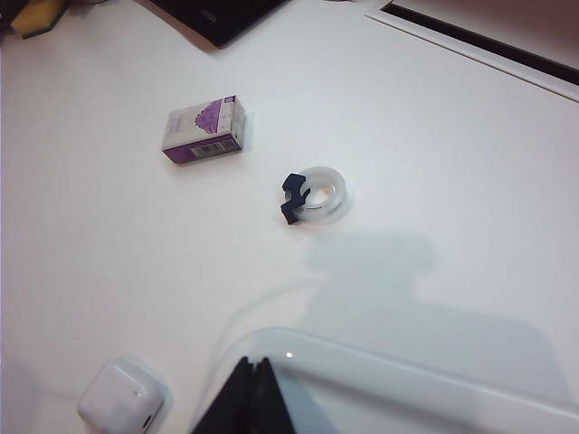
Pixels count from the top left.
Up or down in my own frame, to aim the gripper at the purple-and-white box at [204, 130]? Shift down.
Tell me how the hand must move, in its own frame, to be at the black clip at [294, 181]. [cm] Go 0.4cm to the right, 6.8cm down and 23.6cm forward.
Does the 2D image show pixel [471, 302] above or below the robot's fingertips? In the 2D image, pixel [471, 302] is above the robot's fingertips.
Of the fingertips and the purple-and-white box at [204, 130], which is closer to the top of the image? The purple-and-white box at [204, 130] is closer to the top edge than the fingertips.
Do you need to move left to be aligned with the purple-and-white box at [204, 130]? yep
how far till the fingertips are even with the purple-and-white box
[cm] Looks like 31.3cm.
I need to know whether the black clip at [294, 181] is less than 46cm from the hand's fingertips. yep
